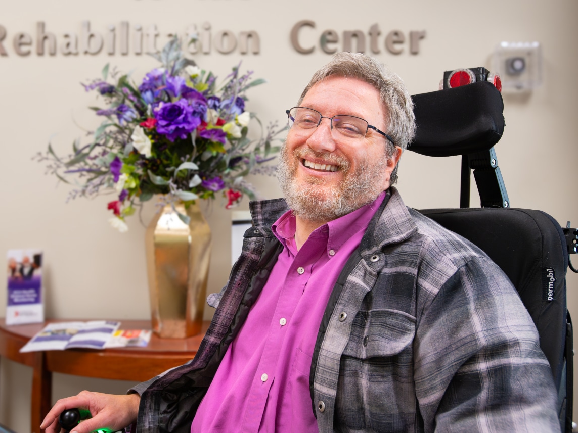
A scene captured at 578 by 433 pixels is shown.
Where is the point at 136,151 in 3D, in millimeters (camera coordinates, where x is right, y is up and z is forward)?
(-541, 231, 1616)

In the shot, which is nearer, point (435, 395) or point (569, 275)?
point (435, 395)

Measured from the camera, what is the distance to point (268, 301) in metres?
1.11

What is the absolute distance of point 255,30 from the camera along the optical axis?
1.94m

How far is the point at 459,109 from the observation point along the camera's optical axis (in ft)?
3.41

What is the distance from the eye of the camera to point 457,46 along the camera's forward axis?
1.88m

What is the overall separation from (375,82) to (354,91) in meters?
0.06

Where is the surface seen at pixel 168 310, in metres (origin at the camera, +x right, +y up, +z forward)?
(-0.44, -0.35, 1.67)

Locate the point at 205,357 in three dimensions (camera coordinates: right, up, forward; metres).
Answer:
(-0.21, -0.35, 1.13)

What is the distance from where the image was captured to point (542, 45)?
6.06 feet

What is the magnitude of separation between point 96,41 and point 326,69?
1291mm

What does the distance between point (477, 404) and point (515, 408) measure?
0.18 ft

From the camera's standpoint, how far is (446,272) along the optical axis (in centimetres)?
84

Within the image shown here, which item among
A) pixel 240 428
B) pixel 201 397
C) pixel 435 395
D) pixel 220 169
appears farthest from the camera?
pixel 220 169

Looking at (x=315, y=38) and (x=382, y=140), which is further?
(x=315, y=38)

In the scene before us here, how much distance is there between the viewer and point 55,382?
2.02 m

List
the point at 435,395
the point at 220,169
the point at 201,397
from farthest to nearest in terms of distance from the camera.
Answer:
the point at 220,169, the point at 201,397, the point at 435,395

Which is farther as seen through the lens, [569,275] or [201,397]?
[569,275]

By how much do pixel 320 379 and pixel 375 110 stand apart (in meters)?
0.64

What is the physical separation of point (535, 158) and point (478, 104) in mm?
1048

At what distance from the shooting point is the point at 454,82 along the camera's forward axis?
3.68ft

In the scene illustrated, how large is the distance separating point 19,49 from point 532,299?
2.17 metres

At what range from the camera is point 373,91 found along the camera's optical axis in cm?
111
